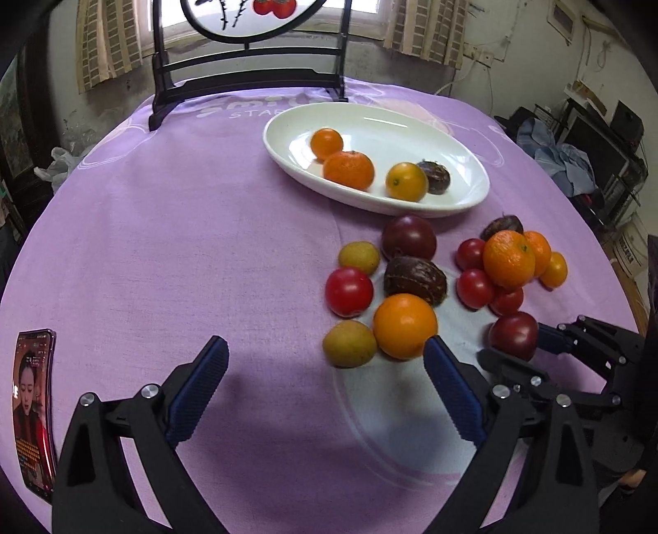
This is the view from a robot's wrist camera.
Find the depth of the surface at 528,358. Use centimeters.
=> 12 centimeters, roughly.
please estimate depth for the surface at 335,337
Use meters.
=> It's roughly 0.13 meters from the lens.
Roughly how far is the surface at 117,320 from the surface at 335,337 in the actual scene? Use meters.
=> It's about 0.15 meters.
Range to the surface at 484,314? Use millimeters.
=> 167 millimeters.
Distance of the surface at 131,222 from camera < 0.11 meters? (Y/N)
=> N
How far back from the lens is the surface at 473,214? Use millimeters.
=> Roughly 237 millimeters from the viewpoint.
